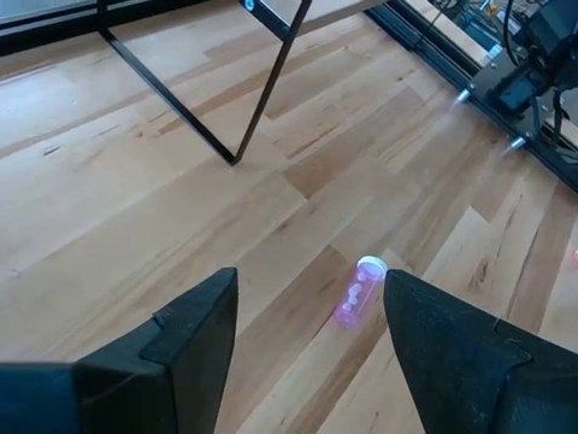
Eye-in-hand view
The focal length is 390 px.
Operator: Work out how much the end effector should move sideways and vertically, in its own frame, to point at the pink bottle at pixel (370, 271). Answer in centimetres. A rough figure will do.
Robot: right: 7 centimetres; down: 11 centimetres
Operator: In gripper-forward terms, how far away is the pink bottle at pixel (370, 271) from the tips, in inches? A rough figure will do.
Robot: roughly 8 inches
